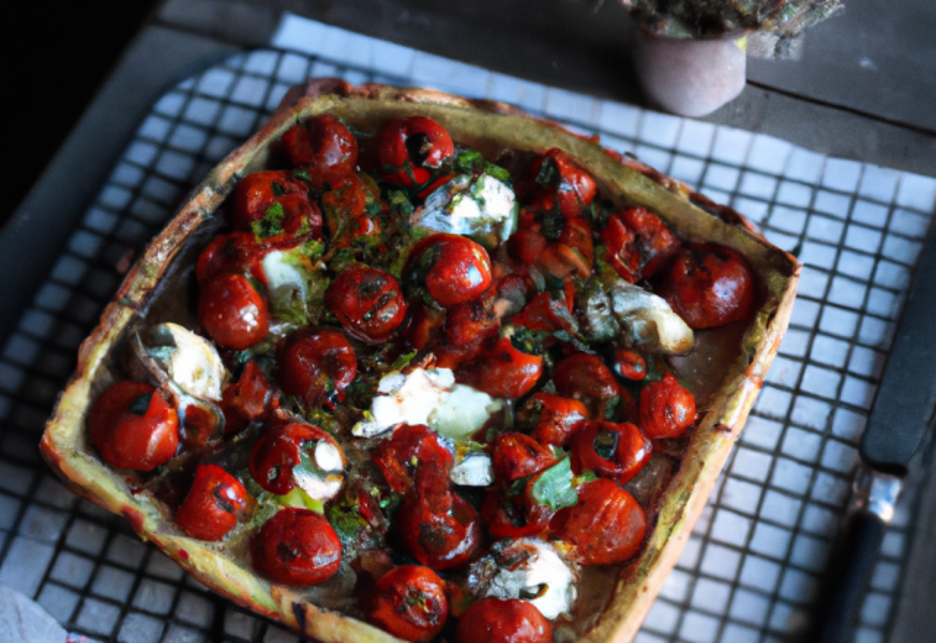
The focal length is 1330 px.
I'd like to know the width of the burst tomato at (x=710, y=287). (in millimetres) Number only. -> 29
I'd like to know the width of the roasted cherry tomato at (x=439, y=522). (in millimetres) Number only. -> 31
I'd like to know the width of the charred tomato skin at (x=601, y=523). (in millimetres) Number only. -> 27
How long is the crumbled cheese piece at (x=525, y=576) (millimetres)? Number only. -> 30
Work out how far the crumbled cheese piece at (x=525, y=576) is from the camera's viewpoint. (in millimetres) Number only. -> 382
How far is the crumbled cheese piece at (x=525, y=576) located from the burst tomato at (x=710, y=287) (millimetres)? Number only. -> 109
